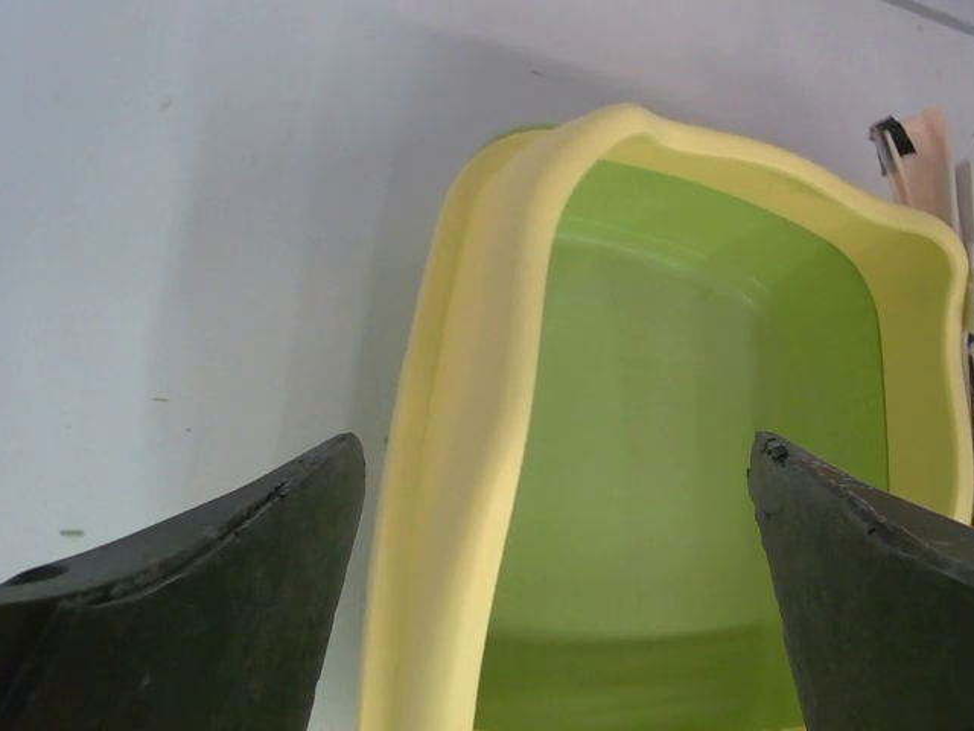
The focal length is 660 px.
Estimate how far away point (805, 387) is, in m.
0.43
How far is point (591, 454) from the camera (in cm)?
39.3
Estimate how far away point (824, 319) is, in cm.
40.8
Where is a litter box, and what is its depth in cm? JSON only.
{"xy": [681, 297], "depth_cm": 44.2}
